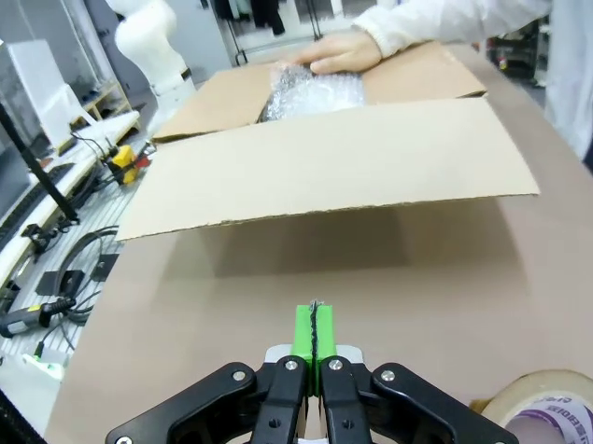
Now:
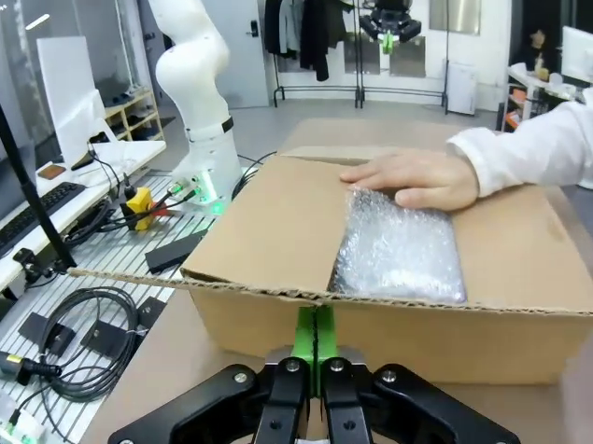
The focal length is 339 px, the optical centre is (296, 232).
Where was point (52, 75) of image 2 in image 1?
[27, 72]
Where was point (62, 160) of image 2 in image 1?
[48, 153]
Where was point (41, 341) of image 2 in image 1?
[56, 289]
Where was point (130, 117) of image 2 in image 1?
[102, 111]
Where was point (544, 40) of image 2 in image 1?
out of view
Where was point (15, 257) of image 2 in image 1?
[23, 234]
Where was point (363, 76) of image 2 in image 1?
[319, 24]
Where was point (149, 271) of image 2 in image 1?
hidden
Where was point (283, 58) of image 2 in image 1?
[237, 22]
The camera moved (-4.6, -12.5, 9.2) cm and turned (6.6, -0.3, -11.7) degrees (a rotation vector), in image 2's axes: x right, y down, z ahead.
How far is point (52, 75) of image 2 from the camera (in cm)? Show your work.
Same point in image 1: (27, 72)
Lens distortion: too large to triangulate
Depth ~ 64.0 cm
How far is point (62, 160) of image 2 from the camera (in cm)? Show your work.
Same point in image 1: (48, 153)
Lens distortion: too large to triangulate
Depth ~ 108.7 cm
